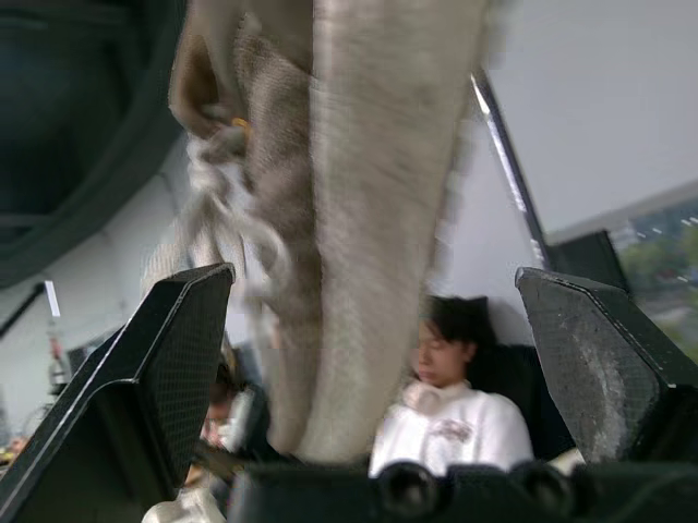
[request] The spot at pixel (123, 473): less than 1 in from camera?
(A) No
(B) Yes
[reply] (A)
[request] The spot at pixel (166, 282): less than 2 in from camera?
(A) Yes
(B) No
[reply] (B)
[request] The spot at pixel (201, 329): less than 1.3 in from camera?
(A) Yes
(B) No
[reply] (B)
[request] The spot at pixel (680, 429): less than 1 in from camera?
(A) Yes
(B) No
[reply] (B)
[request] The spot at pixel (121, 493): less than 1 in from camera?
(A) No
(B) Yes
[reply] (A)
[request] The spot at pixel (652, 400): less than 3.5 in from camera?
(A) Yes
(B) No
[reply] (A)
[request] What depth does the camera see the spot at pixel (519, 438) at?
(A) 60.4 in
(B) 33.5 in
[reply] (B)
[request] Roughly how far is the spot at pixel (652, 400) from the spot at pixel (121, 493) in the actual scene?
(A) 3.2 in
(B) 2.2 in
[reply] (A)
